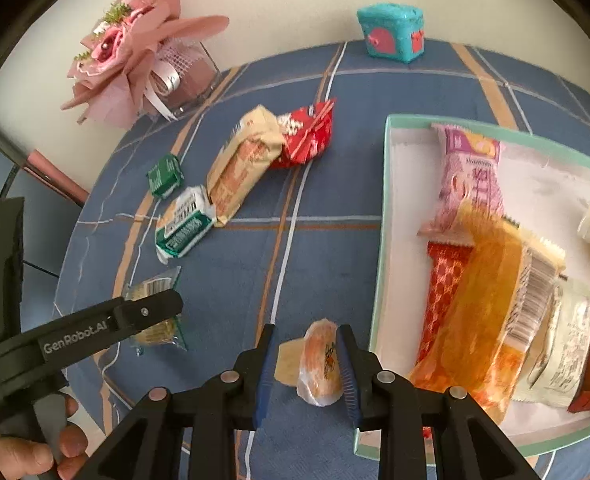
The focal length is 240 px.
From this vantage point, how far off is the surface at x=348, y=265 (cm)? 15.8 centimetres
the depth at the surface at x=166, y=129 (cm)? 39.0 centimetres
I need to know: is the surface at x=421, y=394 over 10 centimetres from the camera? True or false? False
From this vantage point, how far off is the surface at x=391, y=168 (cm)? 17.2 centimetres
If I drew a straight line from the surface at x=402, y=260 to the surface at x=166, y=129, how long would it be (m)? 0.464 metres
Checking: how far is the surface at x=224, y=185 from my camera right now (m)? 0.192 metres
